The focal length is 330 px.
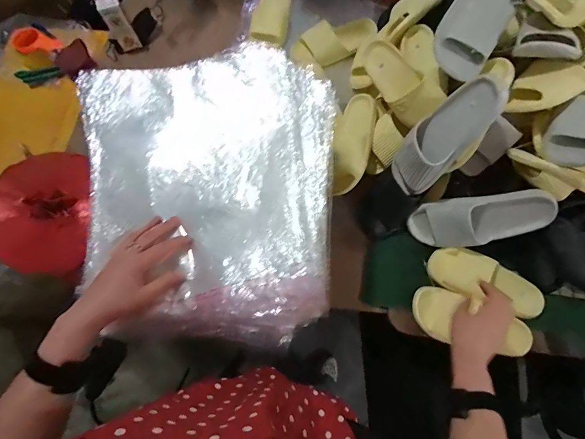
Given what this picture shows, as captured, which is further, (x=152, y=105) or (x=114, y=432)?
(x=152, y=105)

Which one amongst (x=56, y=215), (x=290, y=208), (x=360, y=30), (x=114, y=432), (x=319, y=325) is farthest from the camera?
(x=319, y=325)

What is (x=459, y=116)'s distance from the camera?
2.059 feet

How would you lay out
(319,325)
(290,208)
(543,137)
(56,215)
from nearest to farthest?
(290,208), (543,137), (56,215), (319,325)

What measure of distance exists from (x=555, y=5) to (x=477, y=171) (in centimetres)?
33.2

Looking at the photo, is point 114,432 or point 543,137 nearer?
point 114,432

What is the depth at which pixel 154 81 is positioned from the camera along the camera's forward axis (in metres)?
0.570

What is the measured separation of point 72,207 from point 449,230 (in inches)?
32.63

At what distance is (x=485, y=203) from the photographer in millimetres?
678

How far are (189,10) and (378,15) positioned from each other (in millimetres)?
599

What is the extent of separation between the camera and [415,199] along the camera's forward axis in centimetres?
74.4

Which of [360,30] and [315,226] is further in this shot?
[360,30]

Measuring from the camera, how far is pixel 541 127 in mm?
652

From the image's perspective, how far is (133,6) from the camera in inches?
42.93

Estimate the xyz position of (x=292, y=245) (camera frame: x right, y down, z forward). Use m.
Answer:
(0.002, 0.035, 0.455)

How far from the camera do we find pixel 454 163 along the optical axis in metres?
0.660

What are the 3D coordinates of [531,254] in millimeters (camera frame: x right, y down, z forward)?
(580, 84, 767)

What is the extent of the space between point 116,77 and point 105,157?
134 mm

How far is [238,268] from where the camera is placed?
1.547ft

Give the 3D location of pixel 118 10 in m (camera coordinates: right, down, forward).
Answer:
(-0.437, -0.530, 0.887)

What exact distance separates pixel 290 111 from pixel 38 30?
867 millimetres

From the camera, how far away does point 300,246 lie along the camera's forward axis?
1.504ft

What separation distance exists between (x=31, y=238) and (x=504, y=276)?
109.1 centimetres
